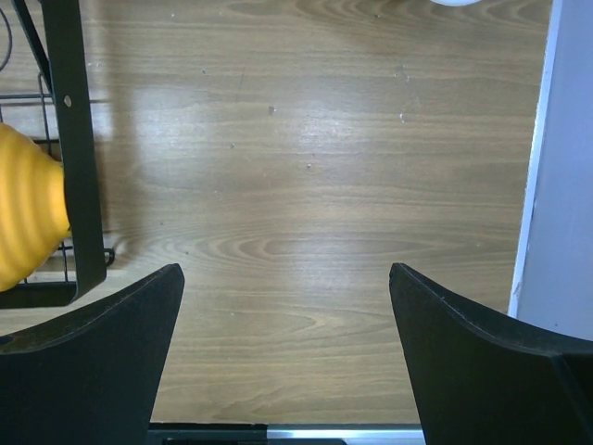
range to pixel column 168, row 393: 370 mm
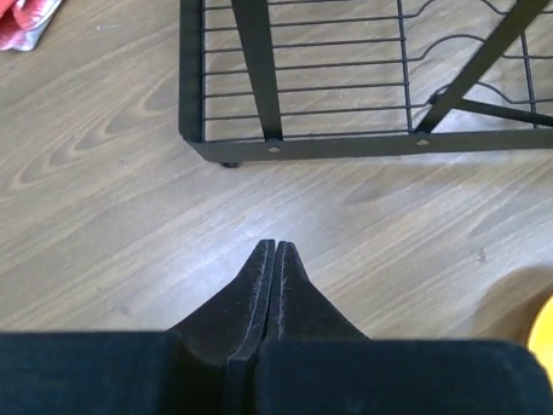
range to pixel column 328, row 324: 83 mm
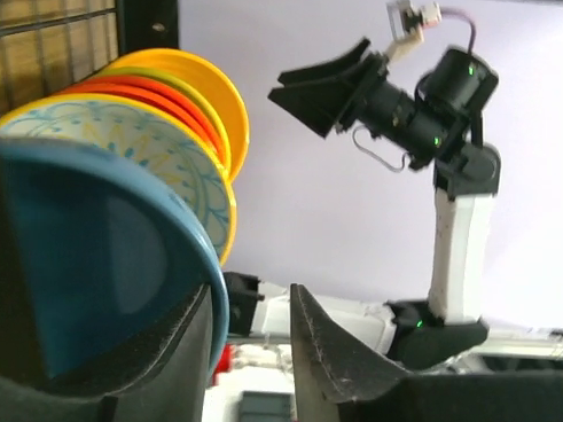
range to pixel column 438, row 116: 538 mm
